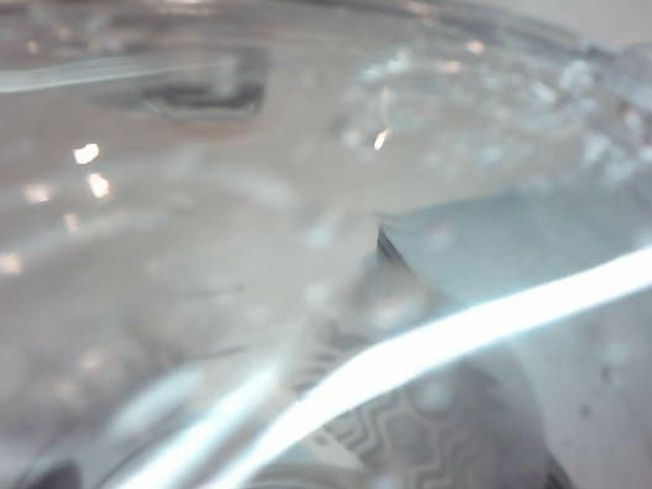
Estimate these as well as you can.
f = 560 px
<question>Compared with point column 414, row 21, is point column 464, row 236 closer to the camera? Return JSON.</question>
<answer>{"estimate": true}</answer>
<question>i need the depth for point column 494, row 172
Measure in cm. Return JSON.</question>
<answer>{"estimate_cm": 27.3}</answer>
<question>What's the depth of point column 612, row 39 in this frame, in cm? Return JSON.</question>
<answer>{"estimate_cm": 43.0}</answer>
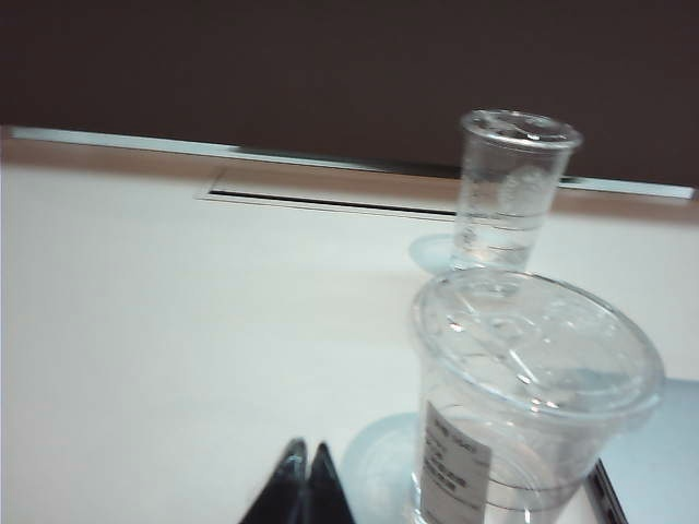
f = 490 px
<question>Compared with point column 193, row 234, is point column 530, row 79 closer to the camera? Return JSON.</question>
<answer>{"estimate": false}</answer>
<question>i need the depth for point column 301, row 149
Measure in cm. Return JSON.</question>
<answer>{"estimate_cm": 71.2}</answer>
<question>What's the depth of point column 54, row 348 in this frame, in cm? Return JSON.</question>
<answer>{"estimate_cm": 34.1}</answer>
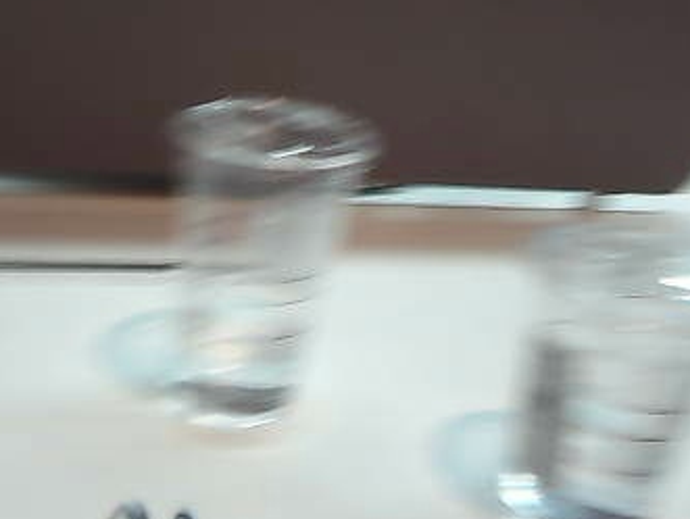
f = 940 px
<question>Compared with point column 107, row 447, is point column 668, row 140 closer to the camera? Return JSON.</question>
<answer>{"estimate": false}</answer>
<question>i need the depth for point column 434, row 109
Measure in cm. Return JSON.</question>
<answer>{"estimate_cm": 79.2}</answer>
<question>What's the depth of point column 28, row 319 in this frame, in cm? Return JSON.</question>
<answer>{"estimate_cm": 54.9}</answer>
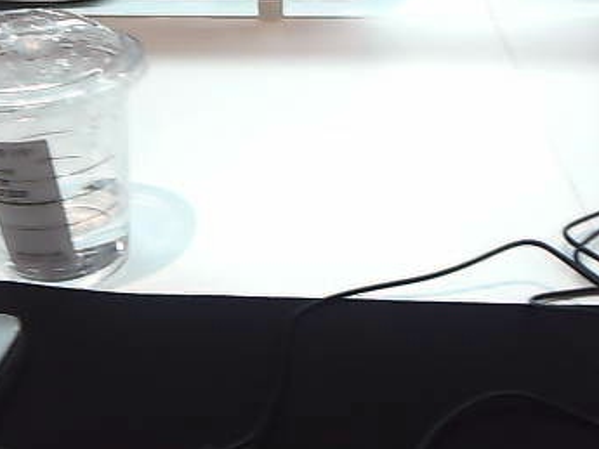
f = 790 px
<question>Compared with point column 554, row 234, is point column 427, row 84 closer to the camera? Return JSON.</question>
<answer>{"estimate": false}</answer>
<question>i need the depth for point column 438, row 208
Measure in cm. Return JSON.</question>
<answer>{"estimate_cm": 43.1}</answer>
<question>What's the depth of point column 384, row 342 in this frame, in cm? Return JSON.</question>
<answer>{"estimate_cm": 33.0}</answer>
